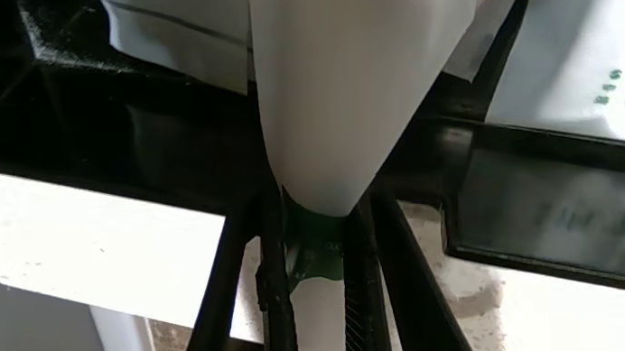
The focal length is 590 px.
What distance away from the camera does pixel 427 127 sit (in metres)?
0.153

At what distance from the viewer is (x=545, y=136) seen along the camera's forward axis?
15.1 cm

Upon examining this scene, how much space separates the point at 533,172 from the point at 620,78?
0.090ft

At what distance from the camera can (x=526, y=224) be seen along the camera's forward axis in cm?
13.5

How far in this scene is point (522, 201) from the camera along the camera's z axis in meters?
0.140

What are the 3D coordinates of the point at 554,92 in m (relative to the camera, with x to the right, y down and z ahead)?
(0.053, -0.018, 0.138)

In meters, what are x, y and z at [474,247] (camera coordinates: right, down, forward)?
(0.034, 0.016, 0.129)

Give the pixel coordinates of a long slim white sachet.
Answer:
(353,50)

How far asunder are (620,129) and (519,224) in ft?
0.107

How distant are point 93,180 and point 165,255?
10.0 cm

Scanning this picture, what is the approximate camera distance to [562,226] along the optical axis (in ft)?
0.442

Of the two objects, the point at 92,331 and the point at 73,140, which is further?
the point at 92,331

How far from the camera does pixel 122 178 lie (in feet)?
0.458

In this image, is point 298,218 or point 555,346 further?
point 555,346

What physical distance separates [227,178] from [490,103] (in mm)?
65

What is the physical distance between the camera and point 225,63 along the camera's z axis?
0.144 metres

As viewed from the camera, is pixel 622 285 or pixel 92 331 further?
pixel 92 331

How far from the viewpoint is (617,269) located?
12.7cm
